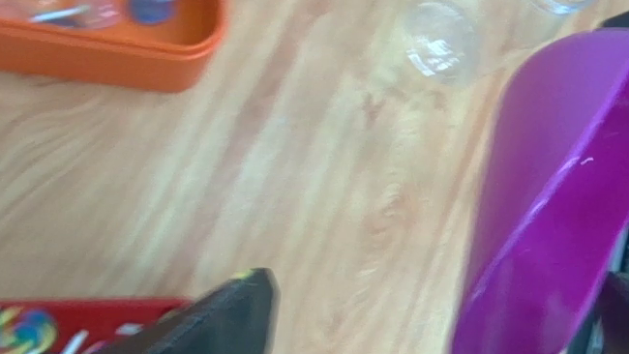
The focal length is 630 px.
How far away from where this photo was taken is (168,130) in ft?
1.201

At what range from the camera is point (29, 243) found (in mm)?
332

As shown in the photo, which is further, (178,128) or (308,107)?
(308,107)

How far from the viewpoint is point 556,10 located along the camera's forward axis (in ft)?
1.067

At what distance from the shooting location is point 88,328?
32.4 centimetres

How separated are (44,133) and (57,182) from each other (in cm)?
2.5

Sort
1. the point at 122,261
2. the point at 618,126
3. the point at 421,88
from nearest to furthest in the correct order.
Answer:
the point at 618,126 < the point at 122,261 < the point at 421,88

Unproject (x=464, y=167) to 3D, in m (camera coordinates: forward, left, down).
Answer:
(0.427, -0.104, -0.006)

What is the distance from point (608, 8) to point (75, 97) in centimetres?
41.8

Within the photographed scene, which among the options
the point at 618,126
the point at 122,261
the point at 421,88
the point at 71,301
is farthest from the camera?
the point at 421,88

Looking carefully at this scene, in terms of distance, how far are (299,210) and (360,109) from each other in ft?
0.258

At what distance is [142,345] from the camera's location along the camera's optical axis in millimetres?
103

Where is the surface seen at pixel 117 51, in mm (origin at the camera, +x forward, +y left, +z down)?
(316, 88, -57)

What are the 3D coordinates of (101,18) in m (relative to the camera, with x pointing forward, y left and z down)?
(0.360, 0.108, -0.082)

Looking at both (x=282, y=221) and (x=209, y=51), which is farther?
(x=282, y=221)

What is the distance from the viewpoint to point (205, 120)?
37.4 cm

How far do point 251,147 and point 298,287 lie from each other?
8.6 centimetres

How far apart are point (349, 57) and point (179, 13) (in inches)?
4.14

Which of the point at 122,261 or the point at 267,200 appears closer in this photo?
the point at 122,261

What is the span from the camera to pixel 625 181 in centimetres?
15.2

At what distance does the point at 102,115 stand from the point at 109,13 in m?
0.055

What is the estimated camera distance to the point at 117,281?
0.341 m

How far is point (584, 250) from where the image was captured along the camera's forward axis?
153mm
